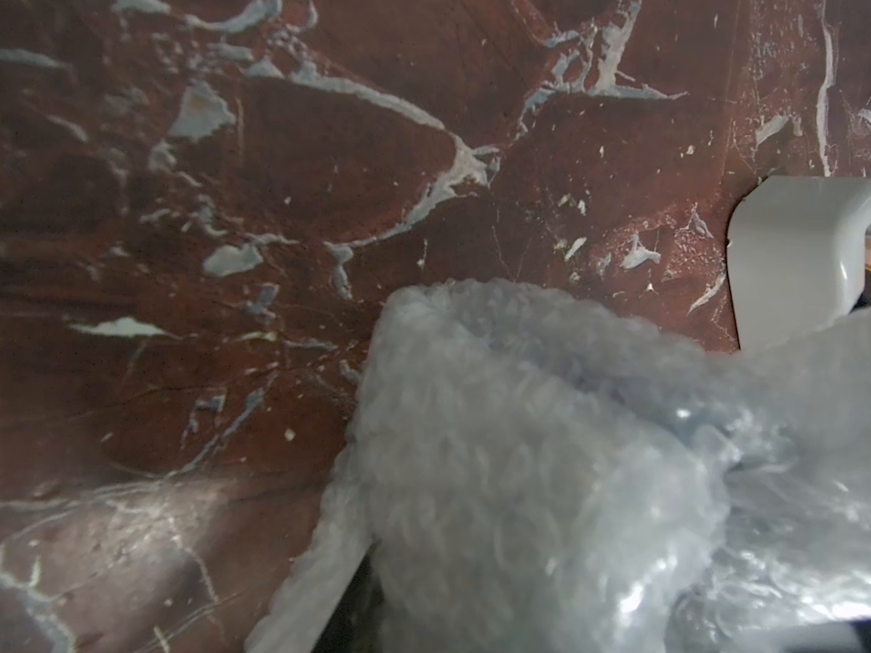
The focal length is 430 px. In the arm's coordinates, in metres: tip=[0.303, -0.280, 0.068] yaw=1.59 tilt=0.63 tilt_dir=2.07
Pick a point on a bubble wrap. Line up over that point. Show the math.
Bubble wrap: at (570, 582)
Going straight down, the gripper lands at: (368, 457)
Offset right in the image ≈ -0.002 m
Offset up in the image ≈ 0.020 m (as if seen from straight overhead; perspective puts the point's pixel below the landing spot)
Image right, in the arm's axes = (cos(yaw), sin(yaw)) = (cos(1.59), sin(1.59)) = (-0.019, 1.000)
Image up, in the arm's axes = (-sin(yaw), cos(yaw)) = (-1.000, -0.019)
Move = offset right × image right + offset up × image up = -0.002 × (-0.019, 1.000) + 0.020 × (-1.000, -0.019) = (-0.020, -0.002) m
Goal = tip + move = (0.303, -0.280) + (-0.020, -0.002) = (0.283, -0.282) m
Length of the move = √((-0.020)² + (-0.002)²) = 0.02010 m
Lined up to begin with (within 0.02 m)? 0.02010 ≥ 0.02, so no
